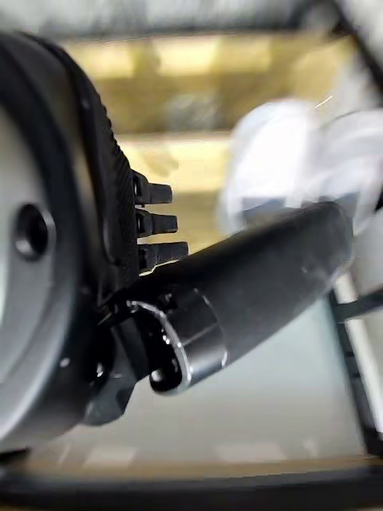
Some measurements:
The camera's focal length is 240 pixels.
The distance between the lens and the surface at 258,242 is 81mm.
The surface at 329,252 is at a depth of 92mm.
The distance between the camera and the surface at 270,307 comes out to 73mm.
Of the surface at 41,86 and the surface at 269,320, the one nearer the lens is the surface at 41,86.
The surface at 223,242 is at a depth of 83mm.
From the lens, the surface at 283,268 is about 78mm away.
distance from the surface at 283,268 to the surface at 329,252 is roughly 27mm
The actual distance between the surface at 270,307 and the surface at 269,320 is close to 4mm.
